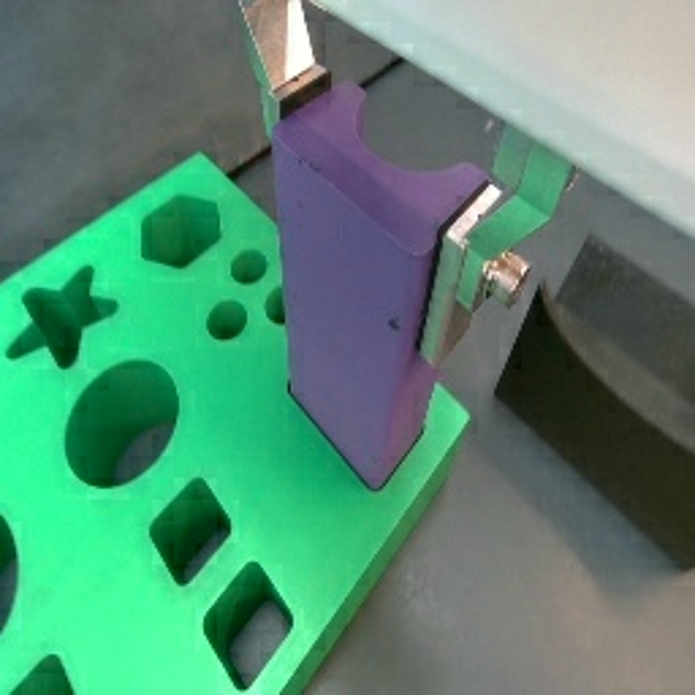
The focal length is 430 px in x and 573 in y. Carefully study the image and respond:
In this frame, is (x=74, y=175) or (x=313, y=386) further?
(x=74, y=175)

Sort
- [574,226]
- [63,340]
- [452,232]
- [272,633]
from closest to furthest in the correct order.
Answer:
[452,232] < [272,633] < [63,340] < [574,226]

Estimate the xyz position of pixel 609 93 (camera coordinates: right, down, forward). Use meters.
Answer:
(0.039, -0.028, 0.061)

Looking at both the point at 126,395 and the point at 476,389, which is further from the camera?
the point at 476,389

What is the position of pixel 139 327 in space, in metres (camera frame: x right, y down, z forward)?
(-0.108, -0.009, 0.228)

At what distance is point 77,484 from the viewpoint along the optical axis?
7.40 inches

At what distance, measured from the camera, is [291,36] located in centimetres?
13.1

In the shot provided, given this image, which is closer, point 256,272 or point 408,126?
point 256,272

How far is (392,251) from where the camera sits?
11.1 centimetres

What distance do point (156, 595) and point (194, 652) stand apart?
0.024m

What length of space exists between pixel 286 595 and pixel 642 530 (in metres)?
0.197

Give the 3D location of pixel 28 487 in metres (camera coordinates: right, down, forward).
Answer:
(-0.138, 0.046, 0.187)

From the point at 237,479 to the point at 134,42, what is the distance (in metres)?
0.271

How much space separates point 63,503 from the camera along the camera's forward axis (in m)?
0.184

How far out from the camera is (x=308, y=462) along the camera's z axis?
0.195 m

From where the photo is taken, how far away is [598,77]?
61mm

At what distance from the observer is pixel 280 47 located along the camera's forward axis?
12.9 centimetres

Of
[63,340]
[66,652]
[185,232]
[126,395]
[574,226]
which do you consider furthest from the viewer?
[574,226]

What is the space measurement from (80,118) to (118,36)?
5.4cm

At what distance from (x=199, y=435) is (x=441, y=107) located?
347 millimetres

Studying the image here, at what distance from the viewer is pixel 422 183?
119mm

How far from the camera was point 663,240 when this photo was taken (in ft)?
1.104

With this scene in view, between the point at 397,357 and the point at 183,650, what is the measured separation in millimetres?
117
